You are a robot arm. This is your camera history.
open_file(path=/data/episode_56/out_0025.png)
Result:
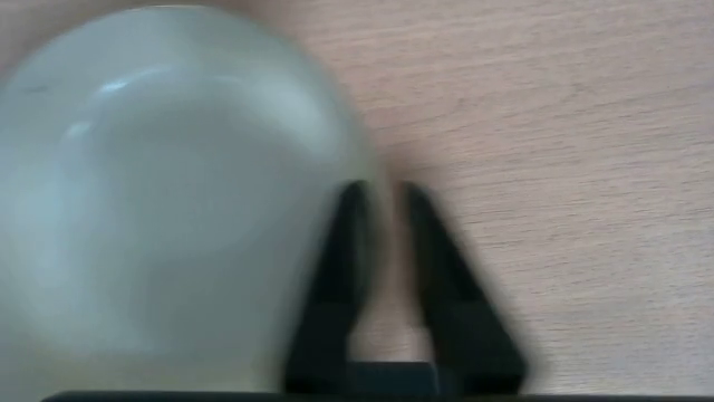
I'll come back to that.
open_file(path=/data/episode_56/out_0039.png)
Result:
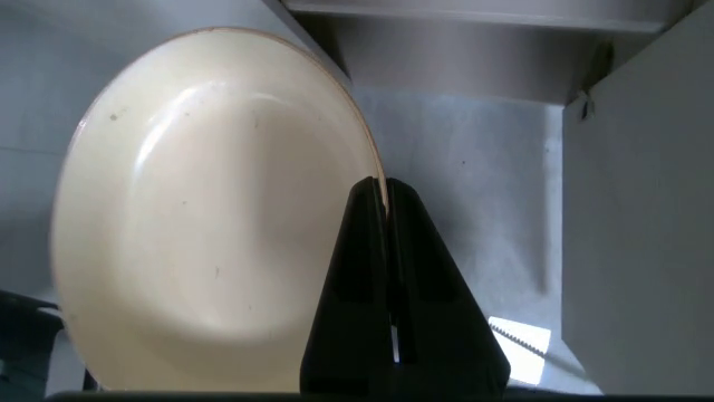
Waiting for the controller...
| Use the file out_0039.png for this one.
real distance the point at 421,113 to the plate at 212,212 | 646 mm. |
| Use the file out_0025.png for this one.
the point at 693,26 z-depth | 146 mm. |
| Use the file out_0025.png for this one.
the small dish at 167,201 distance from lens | 143 mm. |
